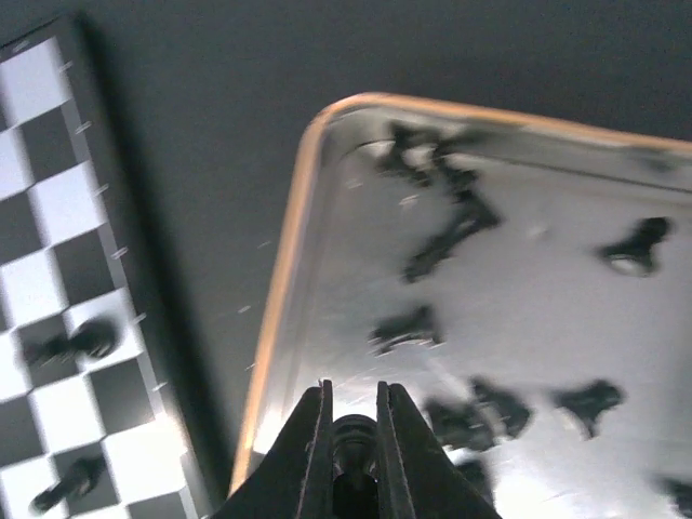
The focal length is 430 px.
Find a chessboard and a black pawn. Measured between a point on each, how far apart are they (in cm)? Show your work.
Chessboard: pixel (94, 438), depth ≈ 19.7 cm
Black pawn: pixel (587, 402), depth ≈ 17.3 cm
Gap in the image plane ≈ 21.9 cm
Depth gap = 19.7 - 17.3 = 2.4 cm
Straight-line distance = √(gap in the image plane² + depth gap²) = √(21.9² + 2.4²) = 22.0 cm
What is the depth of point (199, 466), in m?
0.188
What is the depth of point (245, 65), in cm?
20.3
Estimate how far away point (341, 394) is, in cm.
19.1
